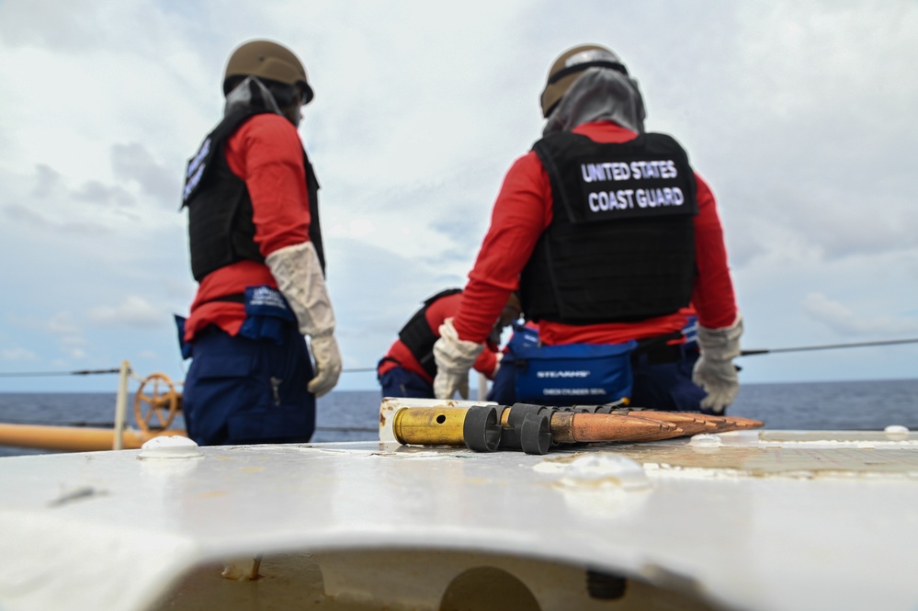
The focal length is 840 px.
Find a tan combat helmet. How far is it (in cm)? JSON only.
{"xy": [573, 70], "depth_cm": 215.7}
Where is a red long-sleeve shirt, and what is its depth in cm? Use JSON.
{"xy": [536, 218], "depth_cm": 188.1}
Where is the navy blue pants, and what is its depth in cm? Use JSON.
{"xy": [643, 388], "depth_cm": 188.9}
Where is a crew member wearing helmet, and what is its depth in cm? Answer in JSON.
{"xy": [257, 264], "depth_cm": 203.1}
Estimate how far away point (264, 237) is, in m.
1.966
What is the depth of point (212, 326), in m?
1.990
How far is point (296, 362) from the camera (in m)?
2.065
